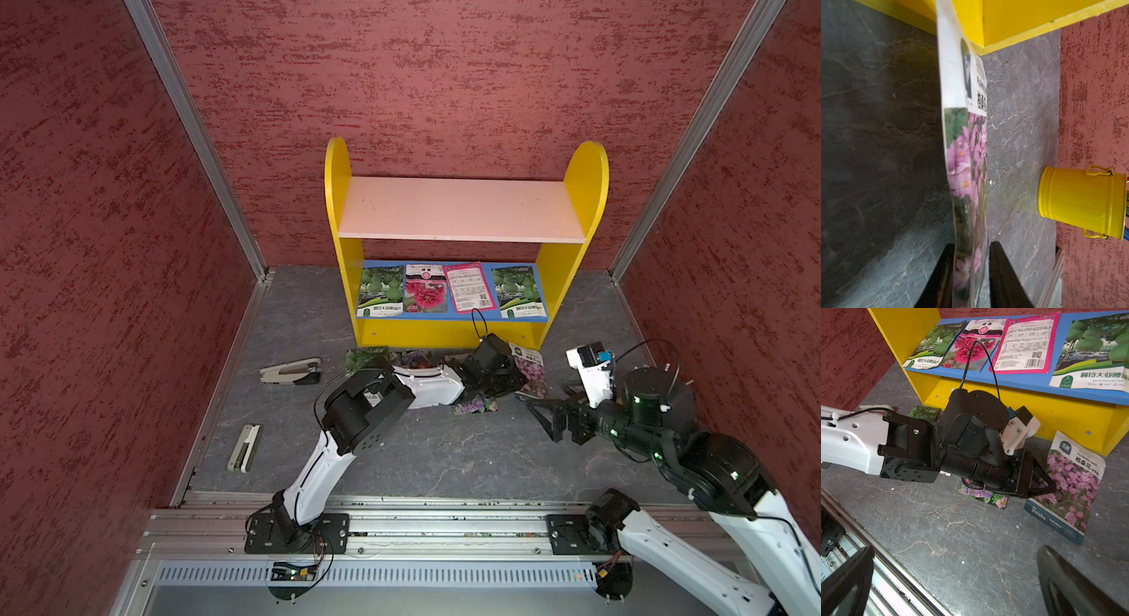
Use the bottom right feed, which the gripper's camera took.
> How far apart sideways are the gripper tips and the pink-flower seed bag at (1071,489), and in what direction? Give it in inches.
9.1 inches to the right
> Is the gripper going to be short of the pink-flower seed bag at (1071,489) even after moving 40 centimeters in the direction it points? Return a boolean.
False
